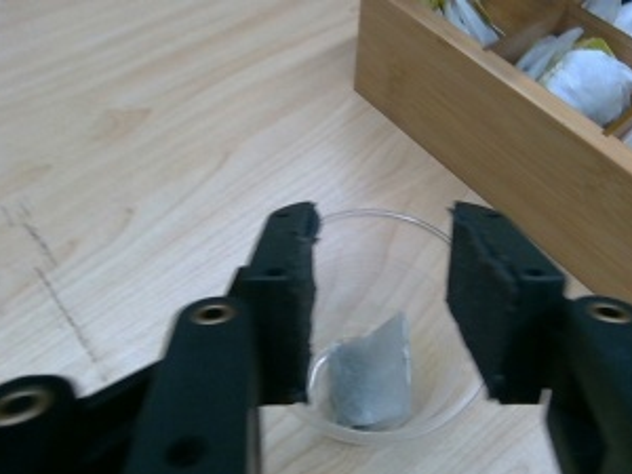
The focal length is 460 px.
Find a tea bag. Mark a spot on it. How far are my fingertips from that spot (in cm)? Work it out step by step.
Where the fingertips would meet: pixel (372, 233), depth ≈ 10.8 cm
Tea bag: pixel (369, 363), depth ≈ 18.6 cm
Ahead = object depth - fingertip depth = 18.6 - 10.8 = 7.8 cm
Right of the fingertips ≈ 0.2 cm
Down from the fingertips ≈ 4.9 cm
Straight-line distance = √(ahead² + right² + down²) = √(7.8² + 0.2² + 4.9²) = 9.2 cm
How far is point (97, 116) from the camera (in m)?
0.285
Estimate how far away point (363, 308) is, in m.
0.230
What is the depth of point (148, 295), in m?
0.227
